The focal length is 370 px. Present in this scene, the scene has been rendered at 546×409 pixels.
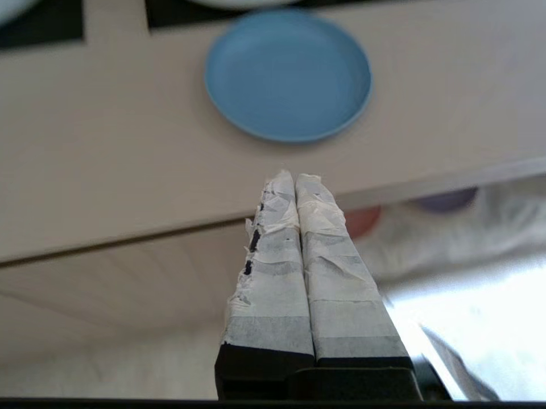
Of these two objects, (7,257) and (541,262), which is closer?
(7,257)

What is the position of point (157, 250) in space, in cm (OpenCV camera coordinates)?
(-13.5, 5.5, 42.9)

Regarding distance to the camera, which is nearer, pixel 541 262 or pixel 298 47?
pixel 298 47

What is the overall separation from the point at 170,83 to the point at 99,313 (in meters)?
0.431

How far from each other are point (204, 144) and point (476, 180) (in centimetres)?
33.8

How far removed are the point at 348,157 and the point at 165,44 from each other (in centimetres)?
28.0

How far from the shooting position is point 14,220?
378 millimetres

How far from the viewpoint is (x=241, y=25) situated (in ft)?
1.518

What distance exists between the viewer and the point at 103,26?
19.16 inches

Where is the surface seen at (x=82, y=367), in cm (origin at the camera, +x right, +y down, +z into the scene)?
(-58.8, 50.4, 111.0)

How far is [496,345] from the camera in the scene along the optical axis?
1.234 m

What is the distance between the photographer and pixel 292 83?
1.502ft

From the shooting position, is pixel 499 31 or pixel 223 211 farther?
pixel 499 31

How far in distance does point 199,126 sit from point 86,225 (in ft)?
0.546

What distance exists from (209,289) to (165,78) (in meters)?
0.381

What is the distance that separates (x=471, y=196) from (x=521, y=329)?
27.67 inches

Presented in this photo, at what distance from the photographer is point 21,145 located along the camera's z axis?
0.413 metres

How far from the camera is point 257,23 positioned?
1.541 feet

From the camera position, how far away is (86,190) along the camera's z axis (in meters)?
0.395

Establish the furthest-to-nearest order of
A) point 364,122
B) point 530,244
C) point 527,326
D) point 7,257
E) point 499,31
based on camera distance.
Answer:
1. point 527,326
2. point 530,244
3. point 499,31
4. point 364,122
5. point 7,257

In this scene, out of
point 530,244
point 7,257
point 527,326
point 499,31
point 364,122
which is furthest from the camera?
point 527,326

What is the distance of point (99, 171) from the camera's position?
40.4 centimetres

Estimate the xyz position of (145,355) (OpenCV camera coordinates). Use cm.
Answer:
(-40.0, 47.6, 113.7)
